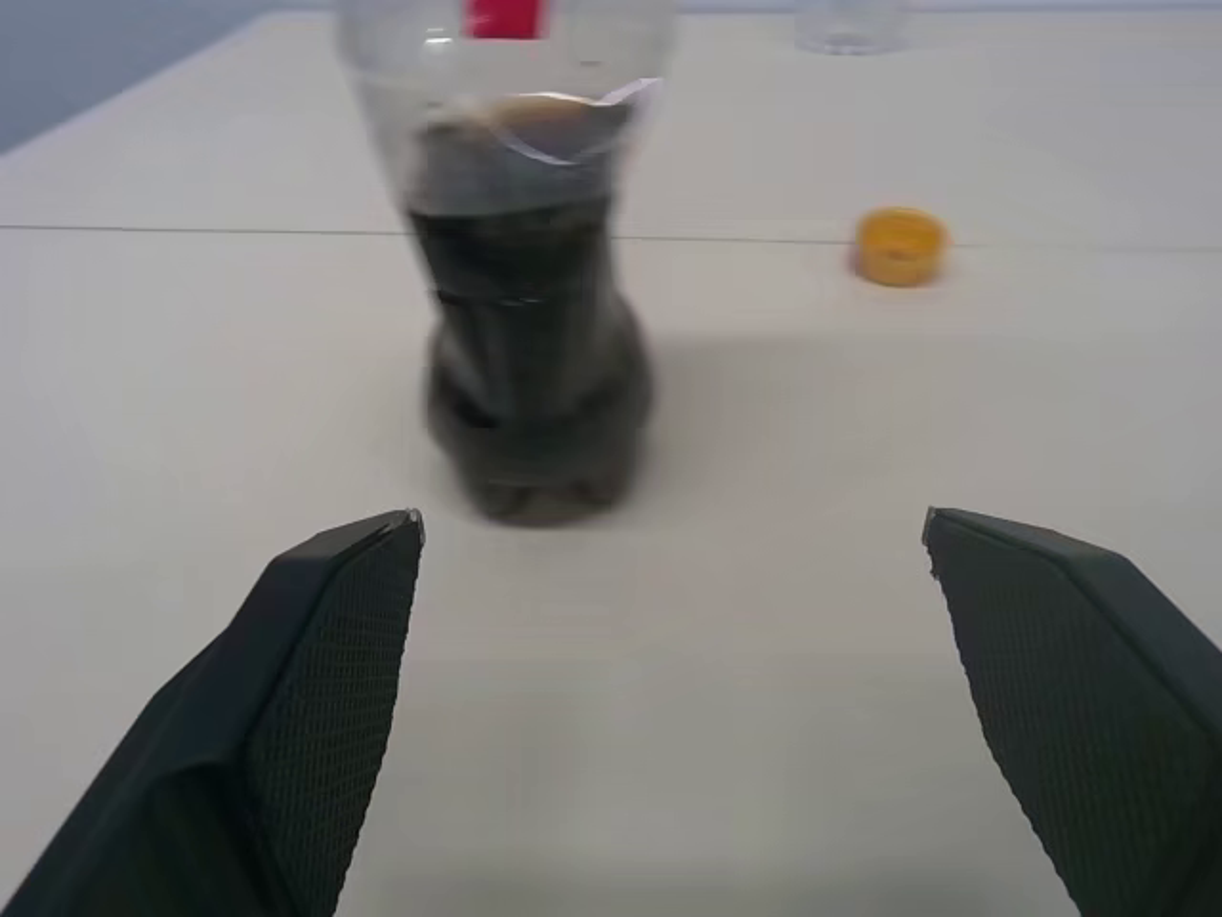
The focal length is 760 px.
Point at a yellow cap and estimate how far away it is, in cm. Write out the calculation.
Location: (902, 243)
Endpoints: (858, 247), (944, 247)
Apparent span = 944 - 858 = 86 px
Real span ≈ 2.9 cm
Distance from the camera = focal length × real span / apparent span = 760 × 2.9 / 86 = 25.6 cm
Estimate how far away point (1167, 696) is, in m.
0.061
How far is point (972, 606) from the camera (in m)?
0.091
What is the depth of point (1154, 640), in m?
0.065
